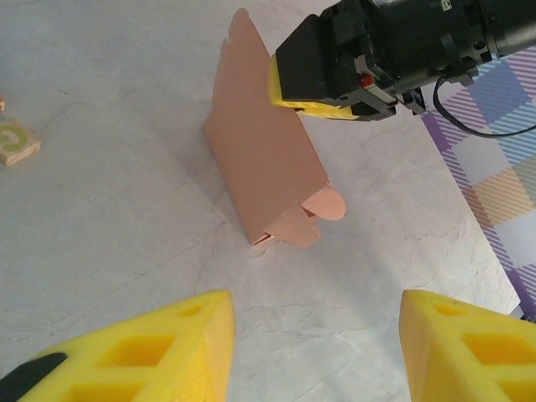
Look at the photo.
If I wanted my jaws lined up with the tiny tan wooden block near column 18, row 142, how far would I slide sideways, in inches? Answer: 10 inches left
What depth would a depth sensor at the camera report for the tiny tan wooden block near column 18, row 142, in inches? Answer: roughly 13 inches
